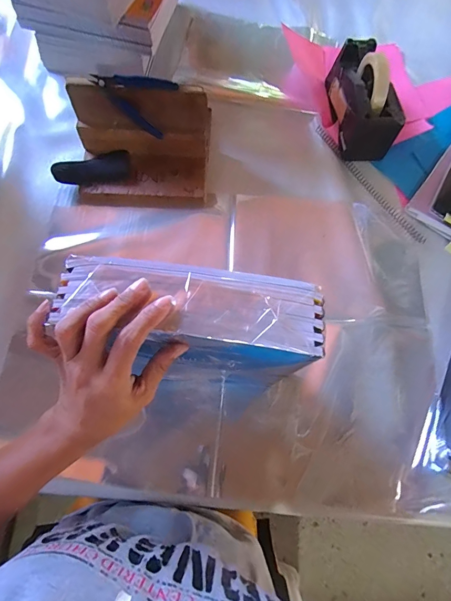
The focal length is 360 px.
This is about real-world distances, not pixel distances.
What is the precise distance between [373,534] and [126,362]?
127.1cm

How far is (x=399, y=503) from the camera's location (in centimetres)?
46.2

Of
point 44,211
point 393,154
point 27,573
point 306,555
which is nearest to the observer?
point 27,573

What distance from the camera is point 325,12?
0.777 m

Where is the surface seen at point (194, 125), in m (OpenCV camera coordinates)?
(-0.049, -0.276, 0.568)

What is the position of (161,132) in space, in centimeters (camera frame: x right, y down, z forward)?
(-10.5, -27.6, 59.1)

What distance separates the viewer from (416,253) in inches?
22.95

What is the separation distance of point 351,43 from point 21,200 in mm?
621

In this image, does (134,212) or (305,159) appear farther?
(305,159)

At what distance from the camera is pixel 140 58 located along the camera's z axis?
659 millimetres

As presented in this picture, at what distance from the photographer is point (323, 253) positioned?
581mm

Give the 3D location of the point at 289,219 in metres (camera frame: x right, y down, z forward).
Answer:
(0.107, -0.137, 0.606)

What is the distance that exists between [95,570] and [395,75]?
876 mm

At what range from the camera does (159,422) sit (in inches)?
24.34

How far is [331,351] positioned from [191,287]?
0.322m

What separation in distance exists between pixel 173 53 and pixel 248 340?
2.345 feet

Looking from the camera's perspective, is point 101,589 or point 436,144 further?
point 436,144

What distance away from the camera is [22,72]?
2.246 feet

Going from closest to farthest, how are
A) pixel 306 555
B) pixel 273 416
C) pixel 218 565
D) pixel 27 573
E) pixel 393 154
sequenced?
1. pixel 27 573
2. pixel 218 565
3. pixel 273 416
4. pixel 393 154
5. pixel 306 555

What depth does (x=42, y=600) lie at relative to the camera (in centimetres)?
20.2

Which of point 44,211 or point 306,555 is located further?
point 306,555

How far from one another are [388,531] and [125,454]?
1.002 m

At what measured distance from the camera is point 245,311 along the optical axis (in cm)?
28.0
